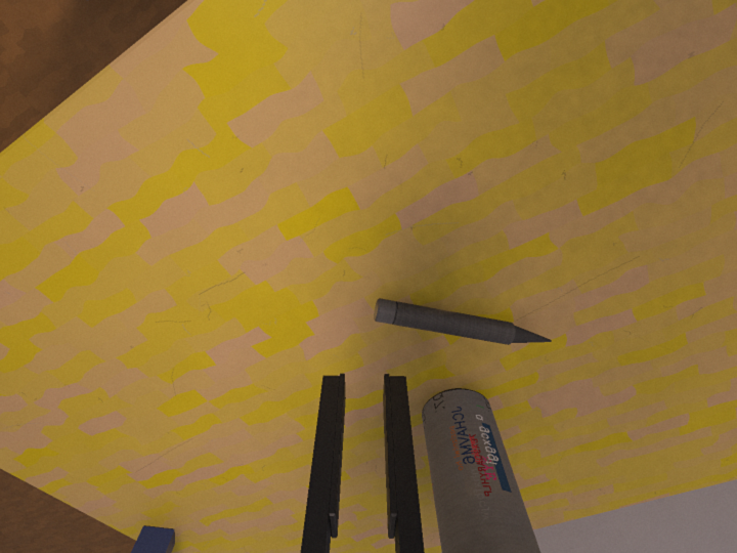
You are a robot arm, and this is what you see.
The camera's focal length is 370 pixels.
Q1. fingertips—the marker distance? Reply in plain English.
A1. Approximately 11.8 centimeters.

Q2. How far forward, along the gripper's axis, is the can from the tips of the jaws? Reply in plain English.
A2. Roughly 3.0 centimeters ahead of the tips.

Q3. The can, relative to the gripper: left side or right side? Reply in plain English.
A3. I'd say right.

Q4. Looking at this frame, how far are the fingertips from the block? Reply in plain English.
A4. My estimate: 40.6 centimeters.

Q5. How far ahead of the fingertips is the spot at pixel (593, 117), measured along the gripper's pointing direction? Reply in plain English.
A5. Roughly 11.0 centimeters ahead of the tips.

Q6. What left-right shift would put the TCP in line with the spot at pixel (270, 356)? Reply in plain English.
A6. Should be 6.8 centimeters left.

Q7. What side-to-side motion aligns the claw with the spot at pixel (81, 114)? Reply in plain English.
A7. That's 13.7 centimeters left.

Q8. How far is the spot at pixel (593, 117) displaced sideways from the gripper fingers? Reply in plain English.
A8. 11.0 centimeters right, more or less.

